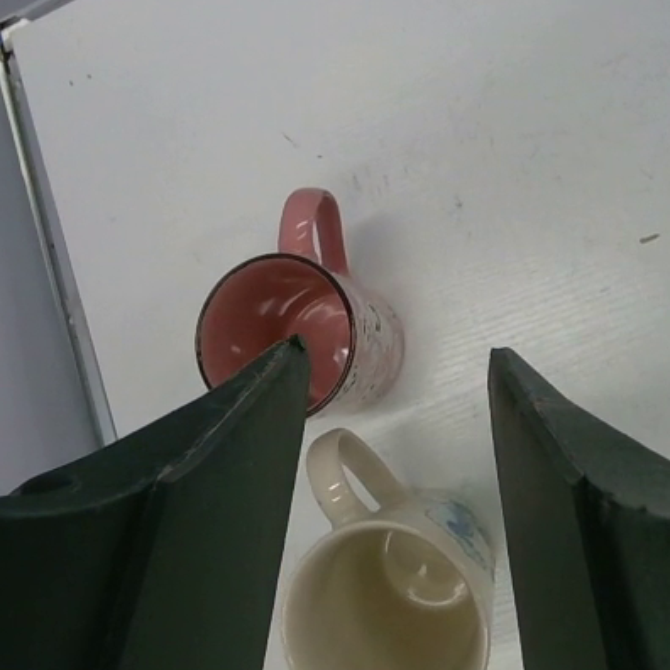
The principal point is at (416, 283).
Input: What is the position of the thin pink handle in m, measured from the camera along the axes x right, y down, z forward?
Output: (-0.055, -0.027, 0.350)
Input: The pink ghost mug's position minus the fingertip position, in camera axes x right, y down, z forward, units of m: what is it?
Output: (-0.067, -0.012, 0.240)
